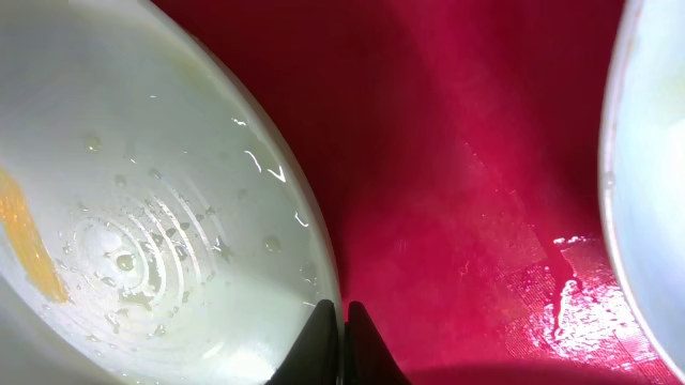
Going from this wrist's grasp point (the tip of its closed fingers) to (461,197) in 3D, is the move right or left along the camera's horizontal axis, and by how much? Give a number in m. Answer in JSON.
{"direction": "right", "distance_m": 0.031}

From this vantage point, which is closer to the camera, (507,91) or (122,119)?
(507,91)

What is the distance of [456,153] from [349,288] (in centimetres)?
5.2

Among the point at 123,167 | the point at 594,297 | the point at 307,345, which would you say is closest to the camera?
the point at 307,345

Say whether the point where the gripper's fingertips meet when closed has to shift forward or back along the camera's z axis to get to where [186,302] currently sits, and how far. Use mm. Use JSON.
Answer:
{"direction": "forward", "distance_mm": 29}

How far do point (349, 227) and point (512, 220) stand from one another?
0.139 feet

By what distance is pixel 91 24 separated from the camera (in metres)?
0.09

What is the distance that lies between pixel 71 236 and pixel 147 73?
0.07 m

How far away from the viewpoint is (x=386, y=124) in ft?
0.28

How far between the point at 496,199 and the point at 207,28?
85 mm

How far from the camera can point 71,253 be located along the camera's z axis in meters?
0.13

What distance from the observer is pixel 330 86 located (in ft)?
0.28

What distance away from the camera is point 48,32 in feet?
0.32

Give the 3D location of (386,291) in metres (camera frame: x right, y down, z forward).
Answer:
(0.014, 0.030, 0.103)

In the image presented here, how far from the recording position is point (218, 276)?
0.12 meters

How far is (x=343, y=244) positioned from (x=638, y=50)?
0.255 feet

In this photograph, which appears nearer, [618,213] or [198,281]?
[618,213]

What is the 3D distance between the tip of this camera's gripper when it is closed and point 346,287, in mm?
14

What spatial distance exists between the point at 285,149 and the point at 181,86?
33 mm

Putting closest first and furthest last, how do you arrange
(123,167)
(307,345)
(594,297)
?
1. (307,345)
2. (594,297)
3. (123,167)

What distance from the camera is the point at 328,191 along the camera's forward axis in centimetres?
9.7

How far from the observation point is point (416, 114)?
84 millimetres

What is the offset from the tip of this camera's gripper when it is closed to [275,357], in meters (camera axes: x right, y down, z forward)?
(-0.023, 0.026, 0.031)

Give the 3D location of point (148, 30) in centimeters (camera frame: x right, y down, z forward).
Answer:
(-5.0, -4.2, 8.9)

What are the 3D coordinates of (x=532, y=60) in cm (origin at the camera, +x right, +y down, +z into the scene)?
(4.1, -2.8, 7.3)

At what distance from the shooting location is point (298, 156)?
9.5cm

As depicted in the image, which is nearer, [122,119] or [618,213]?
[618,213]
